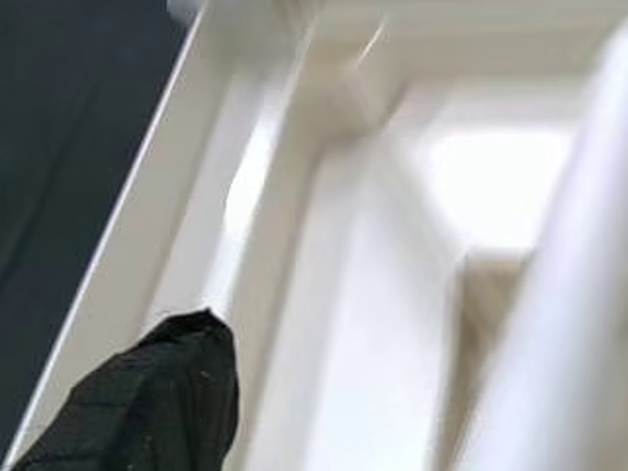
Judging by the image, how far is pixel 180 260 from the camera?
28.6cm

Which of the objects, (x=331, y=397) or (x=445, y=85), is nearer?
(x=331, y=397)

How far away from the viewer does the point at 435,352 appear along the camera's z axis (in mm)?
241

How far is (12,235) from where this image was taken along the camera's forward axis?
1.223 ft

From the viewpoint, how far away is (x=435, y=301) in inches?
9.85

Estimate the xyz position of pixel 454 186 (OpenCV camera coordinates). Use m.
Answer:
(0.050, -0.017, 0.277)

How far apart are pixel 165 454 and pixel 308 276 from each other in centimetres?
19.0

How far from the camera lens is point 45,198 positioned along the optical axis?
0.382m

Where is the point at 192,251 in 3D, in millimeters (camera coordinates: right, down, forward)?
(-42, 5, 288)

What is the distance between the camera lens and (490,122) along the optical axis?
11.52 inches

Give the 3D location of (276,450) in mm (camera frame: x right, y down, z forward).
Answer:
(-10, 63, 236)

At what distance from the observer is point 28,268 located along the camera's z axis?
35.7 centimetres

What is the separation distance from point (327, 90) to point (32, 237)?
15.0cm

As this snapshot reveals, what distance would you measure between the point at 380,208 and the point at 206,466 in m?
0.192

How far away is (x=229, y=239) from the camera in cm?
28.8

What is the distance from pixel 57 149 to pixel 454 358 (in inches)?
9.77

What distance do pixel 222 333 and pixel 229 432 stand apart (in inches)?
0.53

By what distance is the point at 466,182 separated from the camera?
27.7 centimetres
